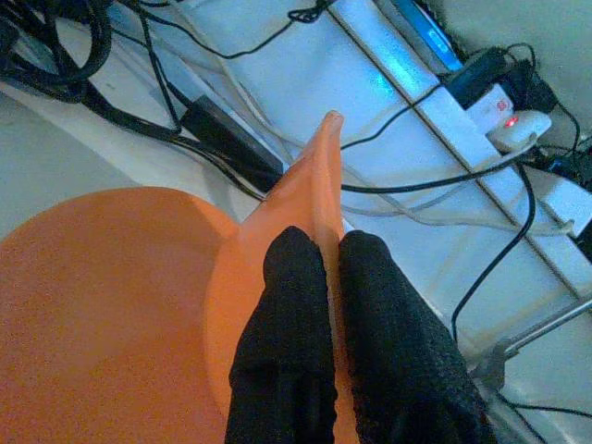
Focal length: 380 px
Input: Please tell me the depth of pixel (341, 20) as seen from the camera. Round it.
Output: 42 centimeters
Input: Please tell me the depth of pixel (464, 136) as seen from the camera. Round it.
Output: 46 centimeters
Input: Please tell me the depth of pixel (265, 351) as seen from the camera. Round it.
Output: 6 centimeters
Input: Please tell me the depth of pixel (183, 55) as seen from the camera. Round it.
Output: 46 centimeters
